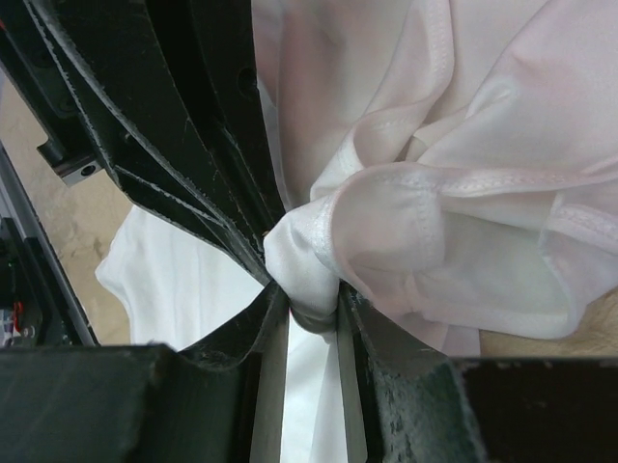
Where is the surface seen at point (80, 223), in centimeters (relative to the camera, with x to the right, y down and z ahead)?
(-23.1, -1.4, 36.8)

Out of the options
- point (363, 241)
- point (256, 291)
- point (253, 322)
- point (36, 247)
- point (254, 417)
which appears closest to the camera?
point (254, 417)

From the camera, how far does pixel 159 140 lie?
11.1cm

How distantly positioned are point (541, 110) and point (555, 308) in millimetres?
64

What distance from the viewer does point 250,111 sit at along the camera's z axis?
0.420 ft

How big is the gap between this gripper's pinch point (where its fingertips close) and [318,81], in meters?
0.10

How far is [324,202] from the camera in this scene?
111 mm

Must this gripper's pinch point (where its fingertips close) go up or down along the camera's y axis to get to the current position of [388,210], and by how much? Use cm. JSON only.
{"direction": "up", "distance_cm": 2.6}

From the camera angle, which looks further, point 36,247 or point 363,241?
point 36,247

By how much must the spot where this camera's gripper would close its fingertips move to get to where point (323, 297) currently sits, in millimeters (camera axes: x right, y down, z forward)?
(3, 1, -27)

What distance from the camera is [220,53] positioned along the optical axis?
111 mm

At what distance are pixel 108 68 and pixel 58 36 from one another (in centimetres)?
1.1

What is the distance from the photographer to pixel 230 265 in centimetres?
22.0

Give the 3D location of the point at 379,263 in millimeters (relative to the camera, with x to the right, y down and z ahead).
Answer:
(20, 9, 123)

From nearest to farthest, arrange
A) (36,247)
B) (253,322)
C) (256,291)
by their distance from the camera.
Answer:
(253,322) < (256,291) < (36,247)

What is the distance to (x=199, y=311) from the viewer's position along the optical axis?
23.7cm

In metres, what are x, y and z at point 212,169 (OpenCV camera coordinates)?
(-0.034, -0.023, 0.126)

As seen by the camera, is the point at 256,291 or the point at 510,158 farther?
the point at 256,291

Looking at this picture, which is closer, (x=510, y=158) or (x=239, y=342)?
(x=239, y=342)

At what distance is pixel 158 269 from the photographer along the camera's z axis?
269 millimetres

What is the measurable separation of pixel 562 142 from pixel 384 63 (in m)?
0.08

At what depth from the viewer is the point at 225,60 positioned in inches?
4.48

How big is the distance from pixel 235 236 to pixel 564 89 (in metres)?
0.12

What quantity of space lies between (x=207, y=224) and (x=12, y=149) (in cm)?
53.5

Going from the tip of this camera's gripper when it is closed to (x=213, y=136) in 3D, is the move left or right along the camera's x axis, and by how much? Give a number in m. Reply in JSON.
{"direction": "left", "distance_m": 0.033}

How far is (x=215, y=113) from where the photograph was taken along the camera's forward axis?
123 millimetres

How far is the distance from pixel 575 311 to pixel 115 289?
0.30m
